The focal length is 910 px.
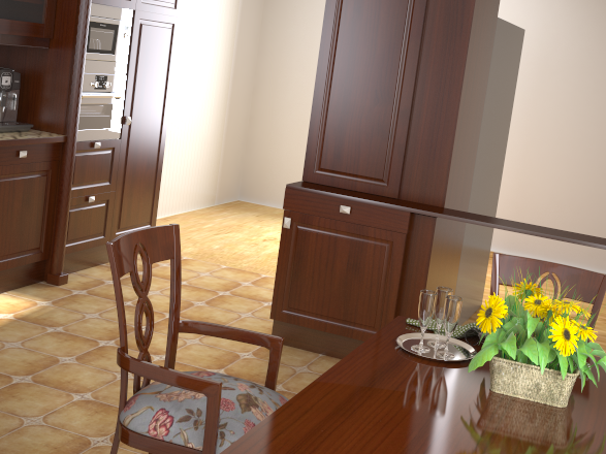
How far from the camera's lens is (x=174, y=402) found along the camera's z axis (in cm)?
224

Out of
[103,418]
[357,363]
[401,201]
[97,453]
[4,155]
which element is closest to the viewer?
[357,363]

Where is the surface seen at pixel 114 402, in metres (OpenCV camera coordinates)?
(-0.72, 0.67, 3.65)

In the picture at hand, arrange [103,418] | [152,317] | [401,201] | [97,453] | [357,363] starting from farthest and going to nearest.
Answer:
[401,201], [103,418], [97,453], [152,317], [357,363]

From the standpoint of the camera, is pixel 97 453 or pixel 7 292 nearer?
pixel 97 453

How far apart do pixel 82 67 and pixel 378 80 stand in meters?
1.64

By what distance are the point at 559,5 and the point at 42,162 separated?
4.33m

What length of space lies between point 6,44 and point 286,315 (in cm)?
194

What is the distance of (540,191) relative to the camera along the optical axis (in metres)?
7.39

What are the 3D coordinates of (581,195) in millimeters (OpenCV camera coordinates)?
(2263, -251, 7260)

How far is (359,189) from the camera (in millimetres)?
4418

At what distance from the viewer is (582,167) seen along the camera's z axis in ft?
23.7

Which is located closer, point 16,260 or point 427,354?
point 427,354

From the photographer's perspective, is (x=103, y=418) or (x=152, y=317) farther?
(x=103, y=418)

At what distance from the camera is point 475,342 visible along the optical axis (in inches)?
93.9

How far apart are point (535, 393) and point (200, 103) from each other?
227 inches

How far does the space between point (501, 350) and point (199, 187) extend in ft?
19.1

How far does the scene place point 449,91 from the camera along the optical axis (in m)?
4.20

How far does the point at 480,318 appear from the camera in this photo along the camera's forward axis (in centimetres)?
201

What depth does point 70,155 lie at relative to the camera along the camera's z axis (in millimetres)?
4972

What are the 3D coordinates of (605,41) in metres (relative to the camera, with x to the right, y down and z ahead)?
(2.41, -1.47, 7.02)

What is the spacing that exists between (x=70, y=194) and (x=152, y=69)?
3.42ft

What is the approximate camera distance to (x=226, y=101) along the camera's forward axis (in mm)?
7853
